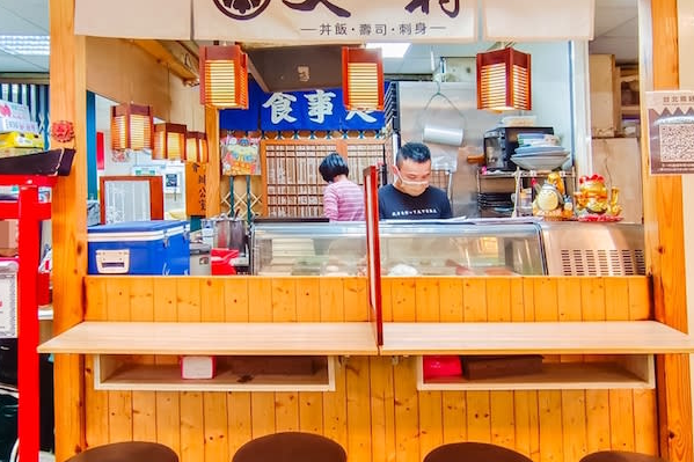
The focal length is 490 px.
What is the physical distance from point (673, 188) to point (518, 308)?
956 mm

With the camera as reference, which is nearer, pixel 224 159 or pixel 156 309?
pixel 156 309

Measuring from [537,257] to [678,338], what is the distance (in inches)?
28.0

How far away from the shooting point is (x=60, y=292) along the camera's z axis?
2.29 metres

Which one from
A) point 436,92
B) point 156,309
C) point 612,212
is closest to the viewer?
point 156,309

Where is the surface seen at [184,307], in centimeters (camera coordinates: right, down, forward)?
(-81, 38, 238)

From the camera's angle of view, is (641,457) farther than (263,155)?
No

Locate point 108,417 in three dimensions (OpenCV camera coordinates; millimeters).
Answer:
(-1198, 933, 2367)

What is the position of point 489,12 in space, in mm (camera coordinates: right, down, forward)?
(674, -1052, 2401)

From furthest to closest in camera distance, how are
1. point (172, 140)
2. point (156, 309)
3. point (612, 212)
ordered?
point (172, 140) > point (612, 212) > point (156, 309)

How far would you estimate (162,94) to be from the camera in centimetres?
561

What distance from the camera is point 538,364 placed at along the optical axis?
2.32 metres

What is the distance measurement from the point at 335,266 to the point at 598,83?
4.27 metres

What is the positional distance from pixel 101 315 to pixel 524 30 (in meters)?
2.49

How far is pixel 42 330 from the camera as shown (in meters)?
2.52

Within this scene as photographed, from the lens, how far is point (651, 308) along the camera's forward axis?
254 cm

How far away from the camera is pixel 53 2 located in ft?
7.41

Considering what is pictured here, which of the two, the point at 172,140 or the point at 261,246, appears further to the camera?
the point at 172,140

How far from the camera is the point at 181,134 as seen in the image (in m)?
4.68

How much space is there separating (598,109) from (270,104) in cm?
377

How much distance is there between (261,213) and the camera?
21.7 feet

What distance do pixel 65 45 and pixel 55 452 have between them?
6.63ft

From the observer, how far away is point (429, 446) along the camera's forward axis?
2.49 m
